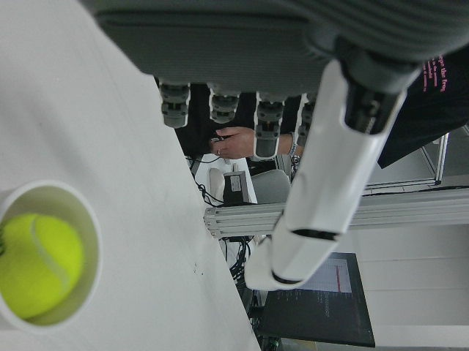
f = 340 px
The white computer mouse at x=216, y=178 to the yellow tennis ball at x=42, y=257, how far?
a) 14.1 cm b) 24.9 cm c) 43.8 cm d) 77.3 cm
d)
